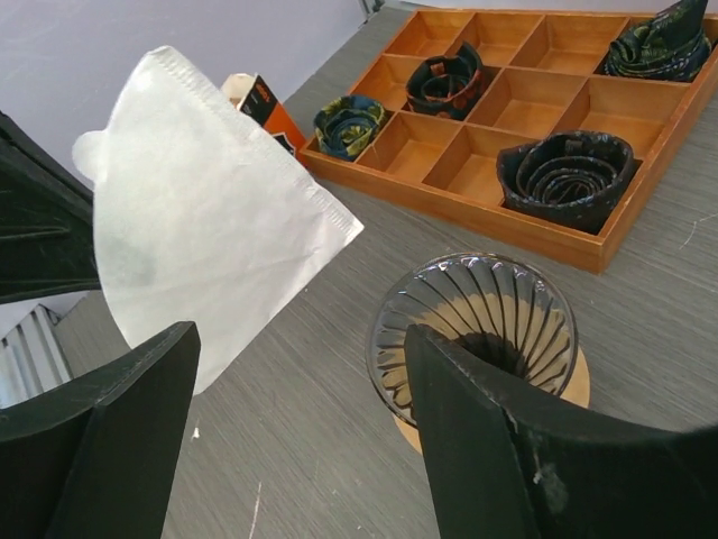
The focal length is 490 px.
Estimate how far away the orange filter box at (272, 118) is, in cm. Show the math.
Physical span: about 11.5 cm
Endpoints: (232, 74), (298, 147)
Apparent span = sqrt((298 - 232)^2 + (147 - 74)^2) = 98 px
Distance from the camera = focal length * physical span / apparent span = 490 * 11.5 / 98 = 57.5 cm
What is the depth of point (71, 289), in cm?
18.4
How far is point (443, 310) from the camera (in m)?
0.30
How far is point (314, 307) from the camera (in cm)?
51.7
